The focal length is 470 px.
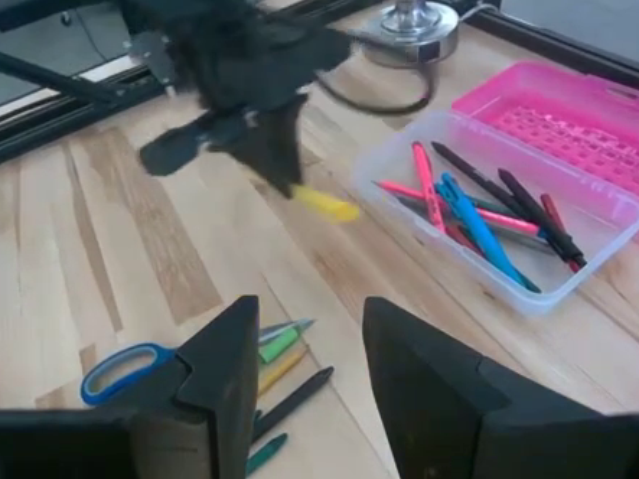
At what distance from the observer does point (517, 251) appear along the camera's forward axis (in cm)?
41.6

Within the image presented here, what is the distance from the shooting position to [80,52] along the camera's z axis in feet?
7.655

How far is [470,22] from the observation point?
68.7 cm

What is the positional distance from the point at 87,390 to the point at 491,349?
31.8cm

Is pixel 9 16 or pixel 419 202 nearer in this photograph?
pixel 419 202

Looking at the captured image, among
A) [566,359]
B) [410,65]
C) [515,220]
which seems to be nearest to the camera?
[566,359]

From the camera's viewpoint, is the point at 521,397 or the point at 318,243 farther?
the point at 318,243

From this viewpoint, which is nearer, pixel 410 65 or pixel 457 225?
pixel 457 225

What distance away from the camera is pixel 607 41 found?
2.255 m

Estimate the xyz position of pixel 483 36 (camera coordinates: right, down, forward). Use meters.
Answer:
(0.223, -0.278, 0.666)

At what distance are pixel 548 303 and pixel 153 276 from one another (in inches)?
13.35

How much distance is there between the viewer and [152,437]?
3.7 centimetres

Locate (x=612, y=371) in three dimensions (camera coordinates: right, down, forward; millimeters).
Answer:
(200, 91, 346)

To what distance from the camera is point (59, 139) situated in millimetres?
637

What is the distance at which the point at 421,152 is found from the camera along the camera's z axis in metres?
0.489

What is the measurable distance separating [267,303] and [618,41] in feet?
8.137

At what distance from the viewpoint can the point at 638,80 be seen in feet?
1.736

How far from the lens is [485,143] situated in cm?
48.2

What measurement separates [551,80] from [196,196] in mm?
412

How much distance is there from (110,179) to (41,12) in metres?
0.678

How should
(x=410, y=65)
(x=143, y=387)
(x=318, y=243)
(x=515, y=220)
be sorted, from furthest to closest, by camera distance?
1. (x=410, y=65)
2. (x=318, y=243)
3. (x=515, y=220)
4. (x=143, y=387)

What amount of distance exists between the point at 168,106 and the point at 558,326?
553 millimetres

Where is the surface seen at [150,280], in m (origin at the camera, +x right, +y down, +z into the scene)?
(-0.165, 0.040, 0.444)
